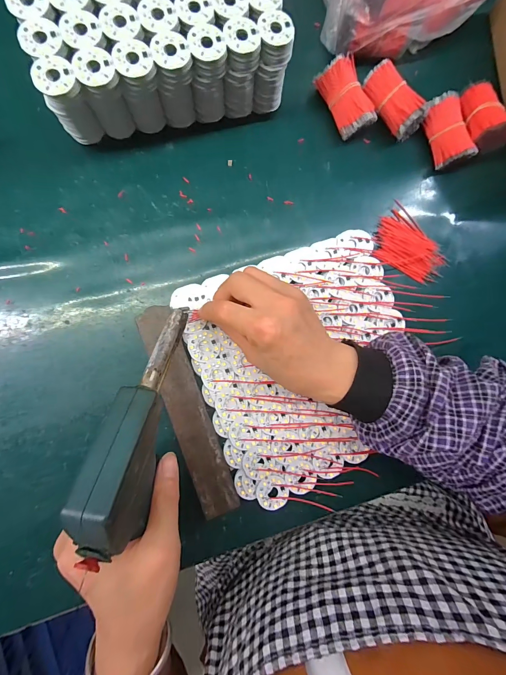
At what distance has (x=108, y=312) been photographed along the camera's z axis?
29.8 cm

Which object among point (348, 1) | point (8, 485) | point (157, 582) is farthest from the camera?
point (348, 1)

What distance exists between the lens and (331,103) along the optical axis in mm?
325

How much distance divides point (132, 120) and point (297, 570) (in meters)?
0.429

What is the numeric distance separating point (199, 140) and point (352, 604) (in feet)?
1.360

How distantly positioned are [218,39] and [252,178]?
0.378 feet

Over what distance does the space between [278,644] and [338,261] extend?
1.026 feet

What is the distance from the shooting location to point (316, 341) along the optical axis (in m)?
0.256

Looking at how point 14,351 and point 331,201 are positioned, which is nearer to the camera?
point 14,351

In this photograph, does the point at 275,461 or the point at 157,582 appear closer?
the point at 157,582

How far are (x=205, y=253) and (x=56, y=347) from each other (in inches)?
6.74

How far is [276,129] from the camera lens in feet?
1.083

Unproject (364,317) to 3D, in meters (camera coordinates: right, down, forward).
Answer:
(0.115, -0.022, 0.329)

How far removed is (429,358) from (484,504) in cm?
13.5

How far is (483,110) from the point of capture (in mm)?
327

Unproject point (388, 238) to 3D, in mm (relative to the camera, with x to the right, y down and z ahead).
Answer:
(145, -109, 339)

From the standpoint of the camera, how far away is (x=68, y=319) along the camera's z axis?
0.953 feet

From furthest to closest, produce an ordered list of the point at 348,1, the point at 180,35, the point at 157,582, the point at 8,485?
1. the point at 348,1
2. the point at 8,485
3. the point at 180,35
4. the point at 157,582

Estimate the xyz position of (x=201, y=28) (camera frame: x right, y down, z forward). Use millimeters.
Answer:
(-42, -253, 241)

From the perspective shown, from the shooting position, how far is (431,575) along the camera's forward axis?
220mm

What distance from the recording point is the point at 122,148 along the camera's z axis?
0.303 metres

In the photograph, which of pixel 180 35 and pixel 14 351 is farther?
pixel 14 351

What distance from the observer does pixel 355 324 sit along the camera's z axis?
32.7 centimetres
